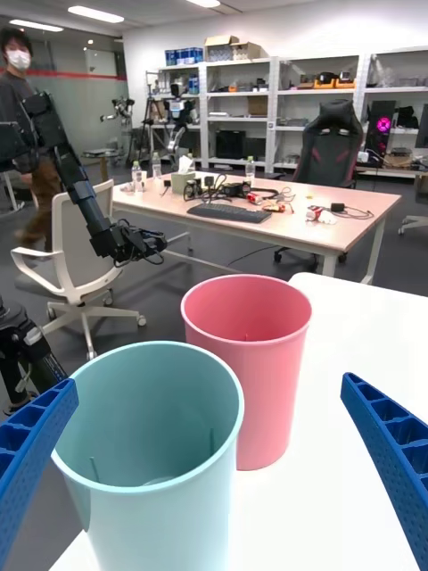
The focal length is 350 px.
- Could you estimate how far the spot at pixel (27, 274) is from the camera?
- 72.0in from the camera.
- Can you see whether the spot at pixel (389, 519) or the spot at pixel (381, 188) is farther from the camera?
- The spot at pixel (381, 188) sits farther back.
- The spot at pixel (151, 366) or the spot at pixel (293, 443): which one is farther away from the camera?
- the spot at pixel (293, 443)
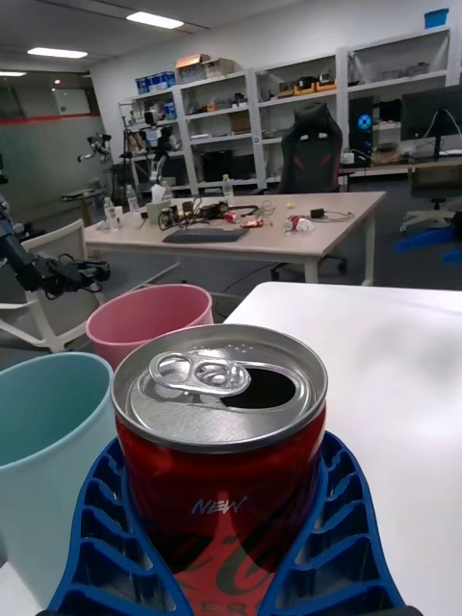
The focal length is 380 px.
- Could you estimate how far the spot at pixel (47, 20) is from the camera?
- 198.9in from the camera.
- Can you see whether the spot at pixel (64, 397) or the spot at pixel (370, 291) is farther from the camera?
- The spot at pixel (370, 291) sits farther back.
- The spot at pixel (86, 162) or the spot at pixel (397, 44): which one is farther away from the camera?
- the spot at pixel (86, 162)
